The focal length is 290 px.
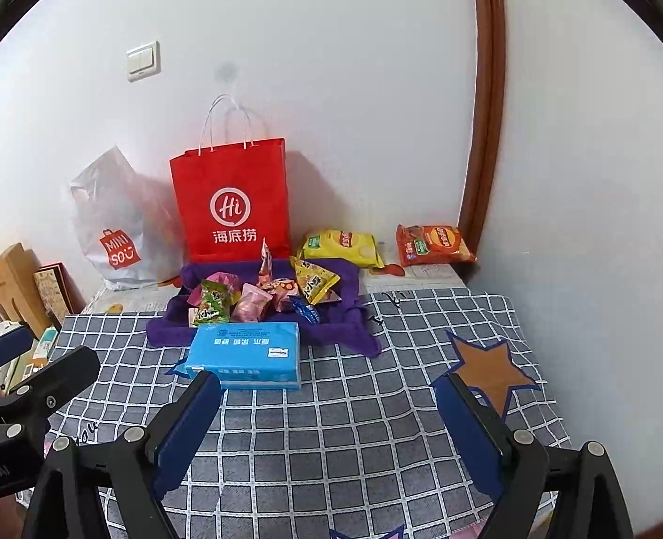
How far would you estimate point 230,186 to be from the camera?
525mm

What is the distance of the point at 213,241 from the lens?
0.585 m

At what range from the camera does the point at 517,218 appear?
0.545 m

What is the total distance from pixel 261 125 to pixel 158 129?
0.810 feet

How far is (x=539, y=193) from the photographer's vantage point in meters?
0.461

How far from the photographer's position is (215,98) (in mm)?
517

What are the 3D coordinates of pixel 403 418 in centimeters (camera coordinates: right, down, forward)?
(9.4, 19.0, 33.1)

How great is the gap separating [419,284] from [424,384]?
0.262m

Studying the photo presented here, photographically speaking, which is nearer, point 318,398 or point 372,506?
point 372,506

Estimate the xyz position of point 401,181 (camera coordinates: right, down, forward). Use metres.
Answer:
(0.171, -0.218, 0.677)

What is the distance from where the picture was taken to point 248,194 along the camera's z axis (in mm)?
537

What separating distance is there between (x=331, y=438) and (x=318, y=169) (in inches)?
21.56

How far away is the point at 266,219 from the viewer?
0.567 m

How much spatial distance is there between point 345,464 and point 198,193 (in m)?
0.530

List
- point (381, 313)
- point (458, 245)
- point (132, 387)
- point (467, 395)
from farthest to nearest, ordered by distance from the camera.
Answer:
point (458, 245), point (381, 313), point (132, 387), point (467, 395)

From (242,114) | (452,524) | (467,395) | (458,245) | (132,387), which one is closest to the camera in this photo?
(467,395)

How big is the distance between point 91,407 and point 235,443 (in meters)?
0.263

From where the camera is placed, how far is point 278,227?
579 mm

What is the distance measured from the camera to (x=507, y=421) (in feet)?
1.017

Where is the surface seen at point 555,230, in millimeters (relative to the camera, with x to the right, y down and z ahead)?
(420, -85, 426)

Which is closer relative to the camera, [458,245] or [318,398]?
[318,398]

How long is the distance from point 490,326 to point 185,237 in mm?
679

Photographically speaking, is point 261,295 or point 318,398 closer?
point 318,398
